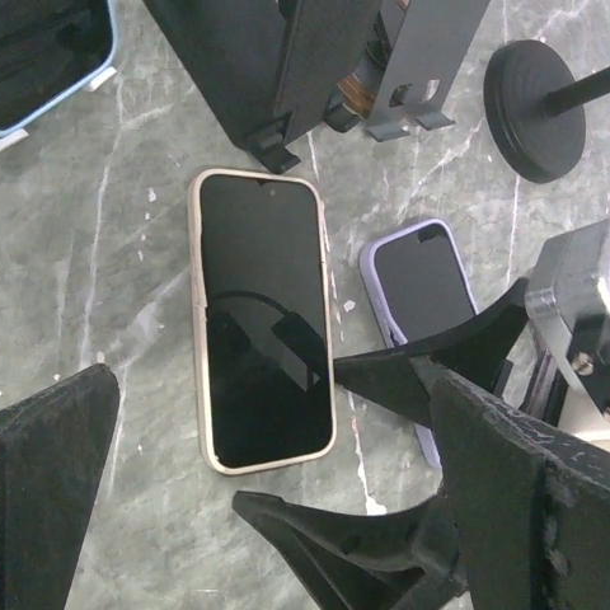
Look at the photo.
### Suppose a hand presses on the camera-view left side of the blue-edged phone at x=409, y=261 and shoves it sideways; will the blue-edged phone go toward the gripper or away from the gripper?
A) away from the gripper B) toward the gripper
A)

### To slide the blue-edged phone toward the centre of the photo, which side of it should you push on, left or right?
A) left B) right
B)

